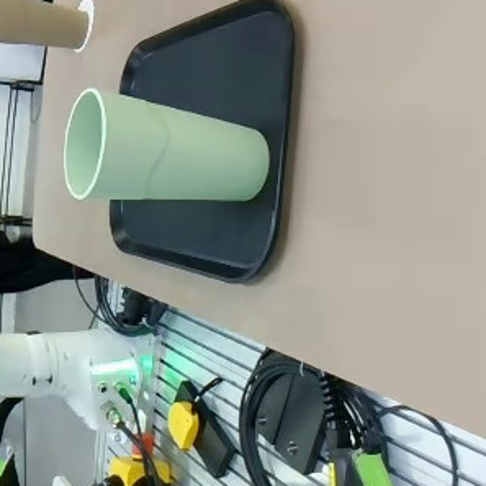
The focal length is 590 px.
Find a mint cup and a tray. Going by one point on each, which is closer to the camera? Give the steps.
Mint cup: at (130, 148), depth: about 42.0 cm
Tray: at (221, 66), depth: about 55.6 cm
Depths: 42.0 < 55.6
Closer to the camera: mint cup
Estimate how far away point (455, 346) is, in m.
0.337
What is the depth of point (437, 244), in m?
0.347
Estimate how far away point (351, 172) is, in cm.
41.3
